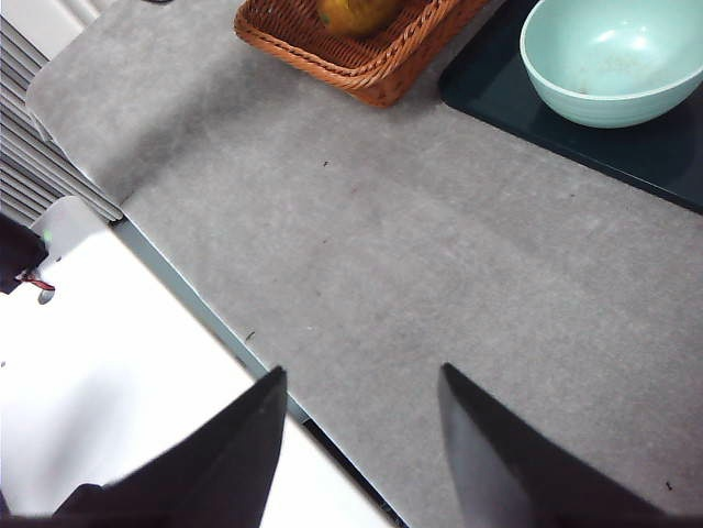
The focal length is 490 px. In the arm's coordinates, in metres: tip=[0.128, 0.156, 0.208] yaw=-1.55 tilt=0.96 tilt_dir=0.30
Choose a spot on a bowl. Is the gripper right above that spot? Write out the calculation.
Bowl: at (610, 55)
Going straight down, the gripper lands at: (486, 480)
Gap right in the image: about 0.128 m
Gap up in the image: about 0.281 m
Image right, in the arm's axes = (cos(yaw), sin(yaw)) = (cos(-1.55), sin(-1.55)) = (0.021, -1.000)
Image up, in the arm's axes = (-sin(yaw), cos(yaw)) = (1.000, 0.021)
Move = gap right * image right + gap up * image up = 0.128 * (0.021, -1.000) + 0.281 * (1.000, 0.021) = (0.284, -0.122) m
Goal = tip + move = (0.128, 0.156) + (0.284, -0.122) = (0.412, 0.034) m
Distance to move = sqrt(0.284^2 + (-0.122)^2) = 0.309 m
Lined up (within 0.02 m)? 0.309 >= 0.02, so no
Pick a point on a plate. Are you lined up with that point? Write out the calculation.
Plate: at (494, 94)
Going straight down, the gripper lands at: (486, 480)
Gap right in the image: about 0.044 m
Gap up in the image: about 0.278 m
Image right, in the arm's axes = (cos(yaw), sin(yaw)) = (cos(-1.55), sin(-1.55)) = (0.021, -1.000)
Image up, in the arm's axes = (-sin(yaw), cos(yaw)) = (1.000, 0.021)
Move = gap right * image right + gap up * image up = 0.044 * (0.021, -1.000) + 0.278 * (1.000, 0.021) = (0.279, -0.038) m
Goal = tip + move = (0.128, 0.156) + (0.279, -0.038) = (0.407, 0.118) m
Distance to move = sqrt(0.279^2 + (-0.038)^2) = 0.282 m
Lined up (within 0.02 m)? 0.282 >= 0.02, so no
